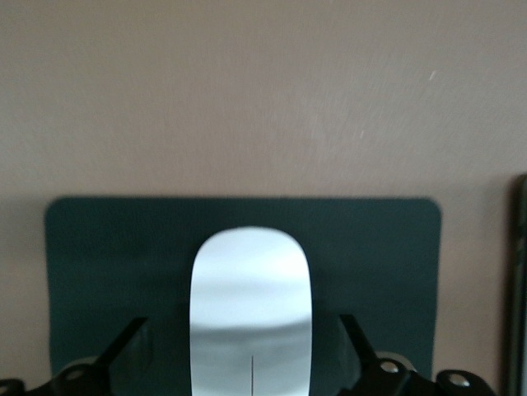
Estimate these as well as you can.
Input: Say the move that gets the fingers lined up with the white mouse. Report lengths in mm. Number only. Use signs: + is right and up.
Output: [+3, +10]
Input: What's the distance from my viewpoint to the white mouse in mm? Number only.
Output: 159
